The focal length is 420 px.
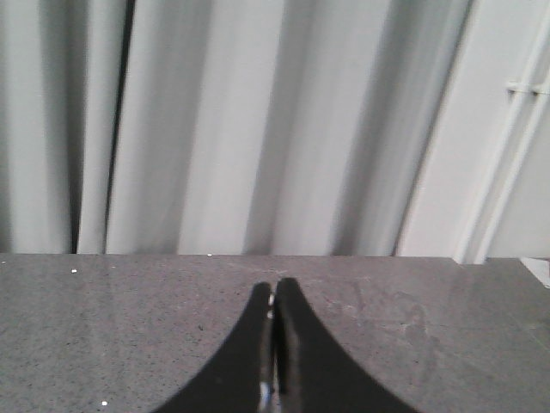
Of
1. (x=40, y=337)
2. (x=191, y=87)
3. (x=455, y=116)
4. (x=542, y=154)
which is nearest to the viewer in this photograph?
(x=40, y=337)

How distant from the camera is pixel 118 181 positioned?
666mm

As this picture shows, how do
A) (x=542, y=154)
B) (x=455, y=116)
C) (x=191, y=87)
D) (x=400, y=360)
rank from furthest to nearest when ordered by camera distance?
(x=542, y=154) > (x=455, y=116) > (x=191, y=87) > (x=400, y=360)

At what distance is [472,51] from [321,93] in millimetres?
242

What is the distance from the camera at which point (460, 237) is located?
834 millimetres

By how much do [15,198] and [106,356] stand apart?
1.020ft

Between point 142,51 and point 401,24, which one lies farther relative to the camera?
point 401,24

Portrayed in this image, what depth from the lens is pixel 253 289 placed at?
10.9 cm

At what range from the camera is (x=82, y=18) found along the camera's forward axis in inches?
23.38

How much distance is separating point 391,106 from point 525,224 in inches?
15.17

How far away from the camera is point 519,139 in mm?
744

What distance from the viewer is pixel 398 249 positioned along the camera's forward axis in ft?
2.730

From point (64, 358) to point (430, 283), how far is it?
591 millimetres

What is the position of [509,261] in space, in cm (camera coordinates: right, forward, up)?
(48.7, 87.9, -13.3)

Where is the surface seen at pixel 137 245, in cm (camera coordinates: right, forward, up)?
(-23.2, 72.9, -8.4)

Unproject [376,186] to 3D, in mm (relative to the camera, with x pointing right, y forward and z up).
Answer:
(196, 793, 19)

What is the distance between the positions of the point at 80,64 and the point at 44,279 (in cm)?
31.8

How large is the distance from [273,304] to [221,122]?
0.618 m

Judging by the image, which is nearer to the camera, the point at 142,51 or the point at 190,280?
the point at 142,51

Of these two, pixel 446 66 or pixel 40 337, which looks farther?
pixel 446 66

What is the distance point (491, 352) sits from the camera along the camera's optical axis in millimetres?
611

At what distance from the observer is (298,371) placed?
7.2 centimetres

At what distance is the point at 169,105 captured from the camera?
65.7 centimetres
